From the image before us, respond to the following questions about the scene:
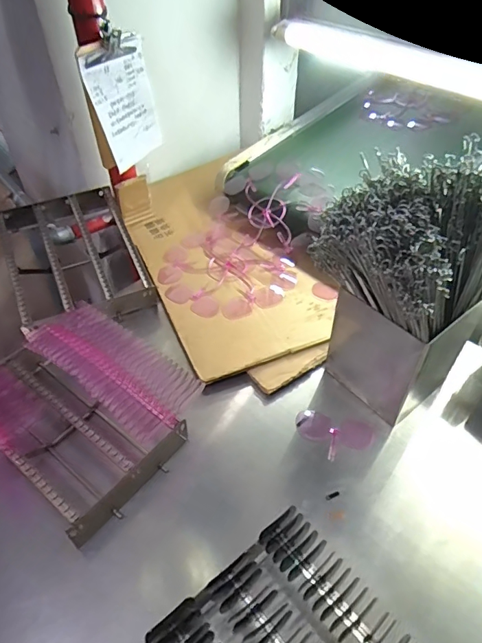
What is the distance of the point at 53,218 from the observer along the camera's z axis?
1025 mm

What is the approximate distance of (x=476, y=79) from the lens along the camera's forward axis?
1.101m

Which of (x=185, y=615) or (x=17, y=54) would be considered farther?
(x=17, y=54)

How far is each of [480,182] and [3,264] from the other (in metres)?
1.031

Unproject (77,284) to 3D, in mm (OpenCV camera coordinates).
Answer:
(-469, -108, 1296)

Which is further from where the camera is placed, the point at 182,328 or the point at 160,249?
the point at 160,249

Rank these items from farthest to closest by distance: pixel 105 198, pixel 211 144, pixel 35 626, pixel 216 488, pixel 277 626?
pixel 211 144, pixel 105 198, pixel 216 488, pixel 35 626, pixel 277 626

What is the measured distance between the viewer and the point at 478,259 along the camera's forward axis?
0.529 meters

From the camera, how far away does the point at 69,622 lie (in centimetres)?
54.4

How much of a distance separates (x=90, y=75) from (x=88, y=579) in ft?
2.615

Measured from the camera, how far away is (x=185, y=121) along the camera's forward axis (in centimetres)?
109.5

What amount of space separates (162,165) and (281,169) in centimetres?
28.6

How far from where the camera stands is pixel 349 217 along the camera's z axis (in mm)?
479

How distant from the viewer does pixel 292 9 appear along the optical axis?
1.025 metres

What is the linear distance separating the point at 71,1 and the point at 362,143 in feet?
2.317

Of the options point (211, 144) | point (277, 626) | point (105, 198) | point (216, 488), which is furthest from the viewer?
point (211, 144)

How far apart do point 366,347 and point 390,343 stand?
3.9cm

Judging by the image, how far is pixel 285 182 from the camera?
1007 millimetres

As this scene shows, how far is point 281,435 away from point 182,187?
0.624 metres

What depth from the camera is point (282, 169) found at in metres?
1.035

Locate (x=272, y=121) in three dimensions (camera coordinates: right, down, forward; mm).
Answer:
(85, -533, 1203)

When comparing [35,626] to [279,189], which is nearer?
[35,626]

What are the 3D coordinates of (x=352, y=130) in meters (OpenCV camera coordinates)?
(0.283, -0.484, 1.143)
